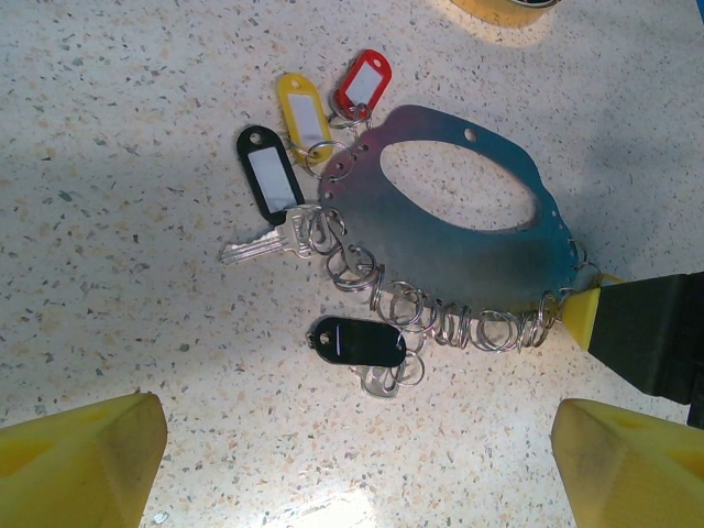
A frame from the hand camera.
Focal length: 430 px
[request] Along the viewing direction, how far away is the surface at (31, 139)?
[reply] Around 162 mm.
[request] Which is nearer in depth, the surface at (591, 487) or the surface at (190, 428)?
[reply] Looks like the surface at (591, 487).
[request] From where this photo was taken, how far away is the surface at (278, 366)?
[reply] About 187 mm from the camera.
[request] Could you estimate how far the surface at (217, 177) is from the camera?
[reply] Close to 191 mm.
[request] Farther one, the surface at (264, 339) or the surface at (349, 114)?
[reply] Probably the surface at (349, 114).
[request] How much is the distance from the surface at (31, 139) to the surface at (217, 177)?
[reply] I get 70 mm.
